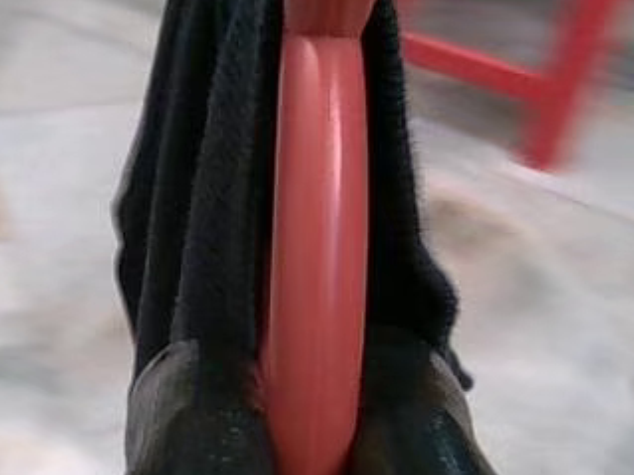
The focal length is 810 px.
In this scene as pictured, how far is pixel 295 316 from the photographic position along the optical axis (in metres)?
0.074

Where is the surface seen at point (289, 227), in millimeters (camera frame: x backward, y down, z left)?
(-78, -1, 3)

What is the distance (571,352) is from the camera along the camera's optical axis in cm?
98.7

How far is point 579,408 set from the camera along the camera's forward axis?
0.944m

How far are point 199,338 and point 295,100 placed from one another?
2.8cm

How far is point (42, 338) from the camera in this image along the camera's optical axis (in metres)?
0.915

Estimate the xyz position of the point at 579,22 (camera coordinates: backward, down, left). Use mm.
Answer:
(-1008, -246, -303)

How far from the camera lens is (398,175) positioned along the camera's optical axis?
97mm

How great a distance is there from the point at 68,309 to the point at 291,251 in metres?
0.918

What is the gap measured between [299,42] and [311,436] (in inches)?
1.51

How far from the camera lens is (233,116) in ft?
0.311

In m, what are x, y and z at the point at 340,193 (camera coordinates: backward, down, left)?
(-0.079, -0.004, -0.002)

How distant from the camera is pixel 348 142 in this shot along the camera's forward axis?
81 mm

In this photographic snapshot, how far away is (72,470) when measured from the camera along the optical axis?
0.829m

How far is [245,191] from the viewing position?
9.2cm
